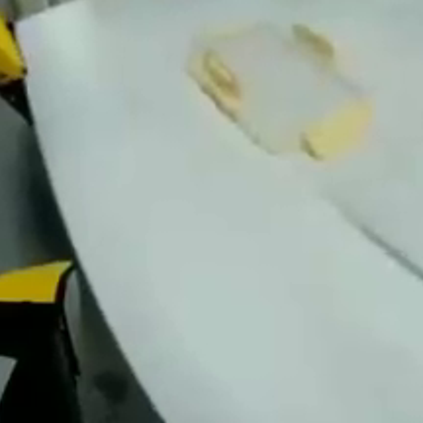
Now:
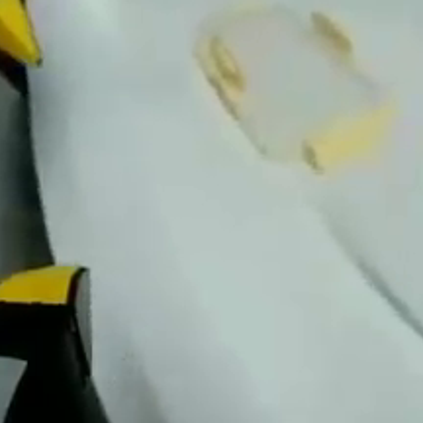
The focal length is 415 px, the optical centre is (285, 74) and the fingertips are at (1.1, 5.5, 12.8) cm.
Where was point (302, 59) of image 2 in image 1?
[289, 67]
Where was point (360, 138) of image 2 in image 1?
[352, 130]
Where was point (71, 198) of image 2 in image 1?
[87, 205]
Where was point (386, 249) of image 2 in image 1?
[392, 222]
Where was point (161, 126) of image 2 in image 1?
[165, 134]
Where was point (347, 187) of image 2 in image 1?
[347, 171]
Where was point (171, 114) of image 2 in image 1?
[168, 123]
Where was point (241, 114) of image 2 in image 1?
[239, 117]
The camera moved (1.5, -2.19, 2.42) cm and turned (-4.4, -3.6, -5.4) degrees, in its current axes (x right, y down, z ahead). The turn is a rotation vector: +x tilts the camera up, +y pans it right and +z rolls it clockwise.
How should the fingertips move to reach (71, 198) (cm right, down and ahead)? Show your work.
Same point in image 1: (87, 205)
Lens distortion: large, but it has little effect on this depth
Corrected for the turn = (87, 205) rotated by (4.4, 3.6, 5.4) degrees = (112, 151)
Shift in y = 151 - 198 = -47 px
Pixels from centre = 151 - 74 = 77 px
Depth = (focal length × move down - pixels from centre × move ahead) / shift = (415 × (-2.19) - 77 × 2.42) / (-47) = (-908.85 - 186.34) / (-47) = -1095.19 / (-47) = 23.3 cm
Right of the camera ≈ -13.7 cm
Down from the camera ≈ 8.1 cm
Offset = (right, down, depth) - fingertips = (-13.7, 8.1, 23.3) - (1.1, 5.5, 12.8) = (-14.8, 2.6, 10.5) cm
Between the fingers? no
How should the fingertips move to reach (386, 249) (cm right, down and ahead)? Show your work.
Same point in image 1: (392, 222)
Lens distortion: too large to triangulate
Depth by eye ≈ 21.6 cm
Right of the camera ≈ 5.8 cm
Down from the camera ≈ 10.0 cm
Offset = (right, down, depth) - fingertips = (5.8, 10.0, 21.6) - (1.1, 5.5, 12.8) = (4.7, 4.5, 8.8) cm
Between the fingers? no
